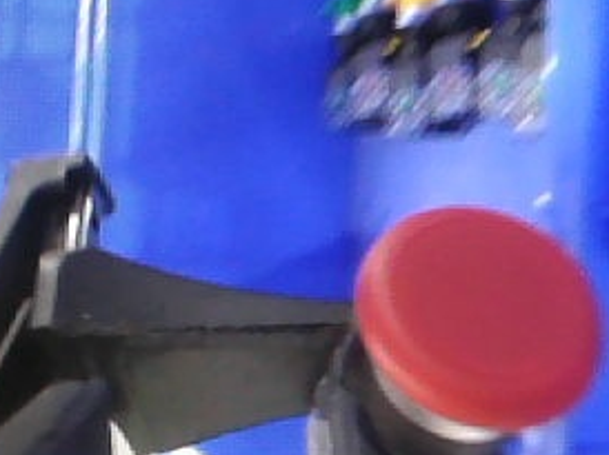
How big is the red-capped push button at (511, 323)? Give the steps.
Physical size ≈ 3.3 cm
Edges: (357, 295), (602, 341)
Size in the image = √((602 − 357)² + (341 − 295)²) = 249 px
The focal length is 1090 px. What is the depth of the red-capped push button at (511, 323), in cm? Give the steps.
Distance = focal length × physical size ÷ size in the image = 1090 × 3.3 ÷ 249 = 14.4 cm
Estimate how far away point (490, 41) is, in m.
0.50
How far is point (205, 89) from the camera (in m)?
0.61
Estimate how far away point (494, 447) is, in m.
0.17
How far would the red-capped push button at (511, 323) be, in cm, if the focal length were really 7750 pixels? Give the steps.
Distance = focal length × physical size ÷ size in the image = 7750 × 3.3 ÷ 249 = 102.7 cm
